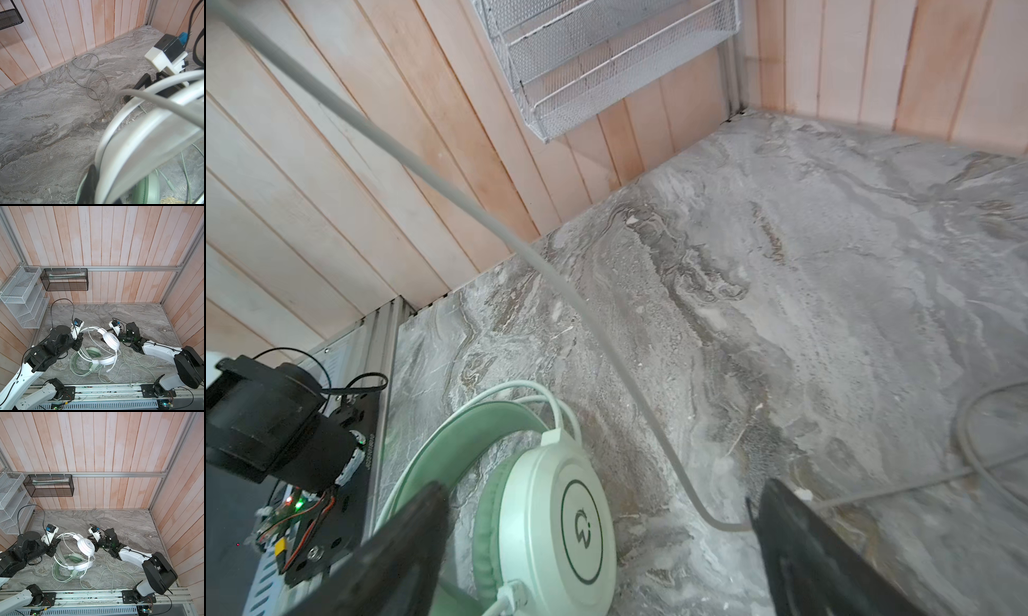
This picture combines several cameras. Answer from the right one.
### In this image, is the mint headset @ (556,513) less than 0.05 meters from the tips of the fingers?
Nope

